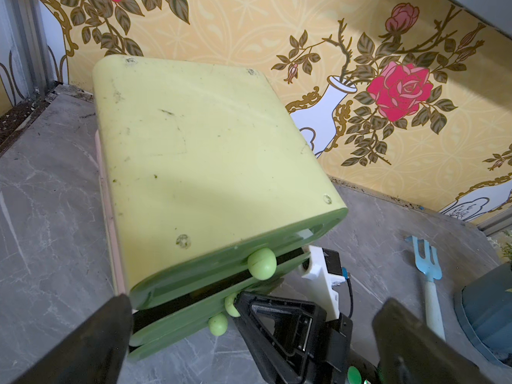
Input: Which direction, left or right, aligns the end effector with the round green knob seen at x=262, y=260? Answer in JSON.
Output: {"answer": "right"}
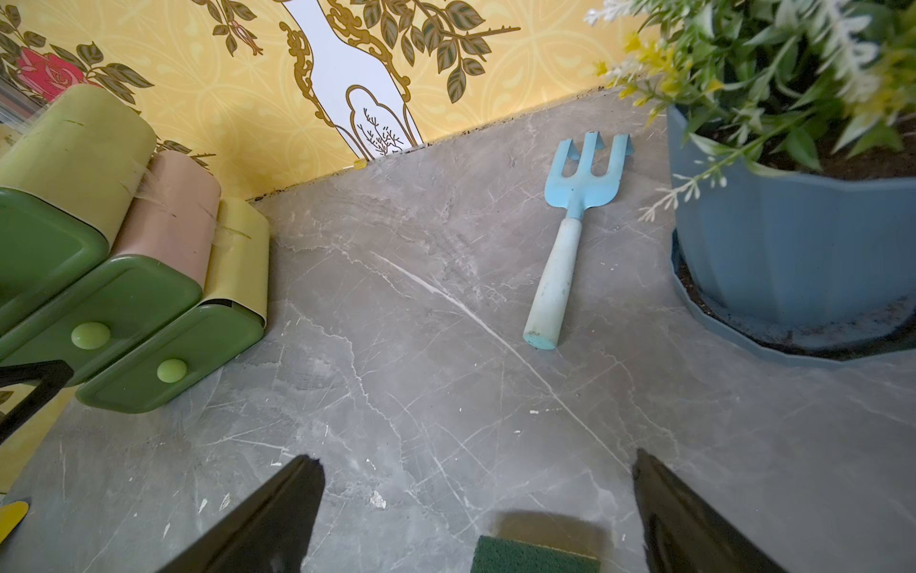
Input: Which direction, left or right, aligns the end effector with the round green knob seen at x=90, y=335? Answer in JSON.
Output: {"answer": "left"}
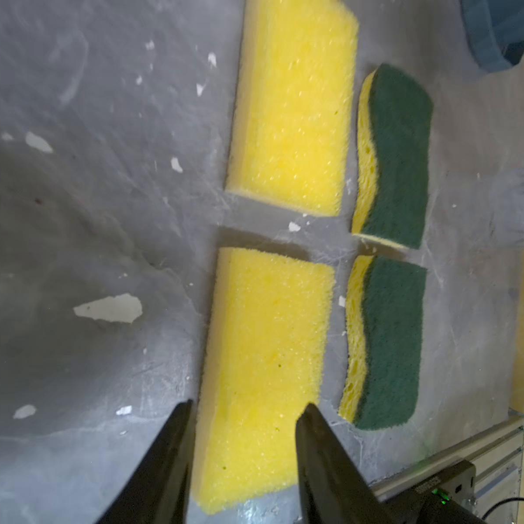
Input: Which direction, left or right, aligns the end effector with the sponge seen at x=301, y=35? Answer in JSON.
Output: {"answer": "right"}
